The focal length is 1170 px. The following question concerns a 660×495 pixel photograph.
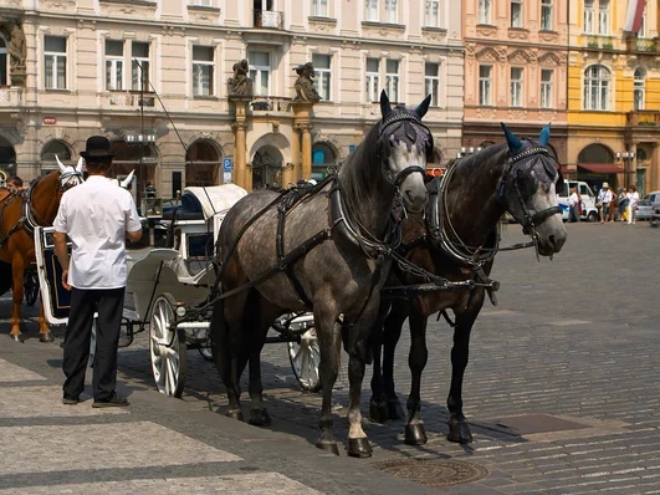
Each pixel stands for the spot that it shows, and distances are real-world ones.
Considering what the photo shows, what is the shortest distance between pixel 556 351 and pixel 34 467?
23.7ft

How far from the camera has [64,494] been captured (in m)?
5.88

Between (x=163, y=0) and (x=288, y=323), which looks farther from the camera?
(x=163, y=0)

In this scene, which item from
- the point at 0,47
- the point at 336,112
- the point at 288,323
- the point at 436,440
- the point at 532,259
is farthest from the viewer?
the point at 336,112

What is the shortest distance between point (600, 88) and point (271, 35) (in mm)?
20018

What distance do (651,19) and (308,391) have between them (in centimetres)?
5447

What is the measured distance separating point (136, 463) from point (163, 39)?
132 feet

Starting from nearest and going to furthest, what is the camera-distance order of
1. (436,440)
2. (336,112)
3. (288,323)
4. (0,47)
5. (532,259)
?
(436,440) < (288,323) < (532,259) < (0,47) < (336,112)

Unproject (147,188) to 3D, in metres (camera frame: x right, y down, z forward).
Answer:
(-6.49, -2.10, 41.59)

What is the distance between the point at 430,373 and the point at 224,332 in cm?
262

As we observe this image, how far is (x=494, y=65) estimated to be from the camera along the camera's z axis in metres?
55.4

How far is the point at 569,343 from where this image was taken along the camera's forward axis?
1305 centimetres

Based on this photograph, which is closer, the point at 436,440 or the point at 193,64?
the point at 436,440

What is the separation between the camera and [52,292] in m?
12.0

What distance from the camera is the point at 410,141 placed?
285 inches

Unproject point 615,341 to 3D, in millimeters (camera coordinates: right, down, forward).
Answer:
(3214, 1055, 13191)

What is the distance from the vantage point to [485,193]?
8053 millimetres

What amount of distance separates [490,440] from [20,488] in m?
3.48

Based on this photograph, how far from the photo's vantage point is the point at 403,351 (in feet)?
42.2

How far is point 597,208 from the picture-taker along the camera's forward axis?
179 ft

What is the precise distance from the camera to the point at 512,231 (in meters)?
40.4

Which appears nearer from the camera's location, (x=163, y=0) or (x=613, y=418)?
(x=613, y=418)

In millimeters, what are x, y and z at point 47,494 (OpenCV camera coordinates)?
(-1416, 1238, 5871)
